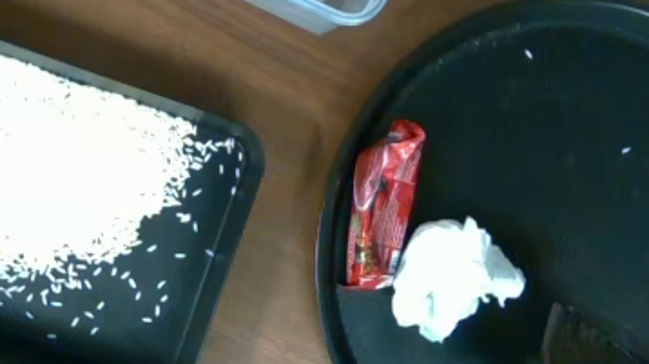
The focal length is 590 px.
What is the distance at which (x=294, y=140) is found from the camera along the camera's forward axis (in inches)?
15.73

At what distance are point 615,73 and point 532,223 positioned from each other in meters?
0.12

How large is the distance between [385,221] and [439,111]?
87 mm

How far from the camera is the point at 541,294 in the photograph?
0.44m

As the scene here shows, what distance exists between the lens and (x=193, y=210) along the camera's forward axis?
38.6 cm

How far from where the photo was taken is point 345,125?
1.330 feet

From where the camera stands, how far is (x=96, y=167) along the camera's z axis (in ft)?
1.22

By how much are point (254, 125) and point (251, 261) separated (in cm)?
9.1

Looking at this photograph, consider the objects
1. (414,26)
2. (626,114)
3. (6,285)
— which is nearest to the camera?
(6,285)

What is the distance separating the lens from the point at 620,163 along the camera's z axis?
0.44 metres

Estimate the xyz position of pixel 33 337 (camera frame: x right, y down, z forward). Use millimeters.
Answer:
(-189, 101, 373)

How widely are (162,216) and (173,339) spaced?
82 millimetres

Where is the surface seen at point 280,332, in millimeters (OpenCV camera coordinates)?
(-31, 100, 406)

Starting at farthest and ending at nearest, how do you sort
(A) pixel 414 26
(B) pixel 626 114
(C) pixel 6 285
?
(B) pixel 626 114, (A) pixel 414 26, (C) pixel 6 285

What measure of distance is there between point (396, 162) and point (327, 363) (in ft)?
0.47

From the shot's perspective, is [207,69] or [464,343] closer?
[207,69]

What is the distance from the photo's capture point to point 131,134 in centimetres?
37.4

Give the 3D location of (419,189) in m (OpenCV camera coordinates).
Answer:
(0.064, 0.004, 0.414)

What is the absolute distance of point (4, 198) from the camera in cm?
36.2

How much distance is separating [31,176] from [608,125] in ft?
1.31

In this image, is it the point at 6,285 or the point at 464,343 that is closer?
the point at 6,285

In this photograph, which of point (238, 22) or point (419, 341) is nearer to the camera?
point (238, 22)

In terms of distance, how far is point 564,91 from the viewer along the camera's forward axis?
1.409ft
